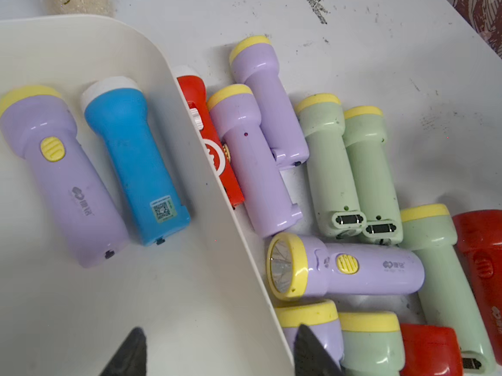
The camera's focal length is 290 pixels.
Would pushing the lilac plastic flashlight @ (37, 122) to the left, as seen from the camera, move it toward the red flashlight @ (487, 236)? no
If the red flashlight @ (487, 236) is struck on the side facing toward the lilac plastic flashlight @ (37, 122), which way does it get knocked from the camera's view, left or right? right
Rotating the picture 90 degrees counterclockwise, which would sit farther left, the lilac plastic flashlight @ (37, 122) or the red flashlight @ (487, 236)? the lilac plastic flashlight
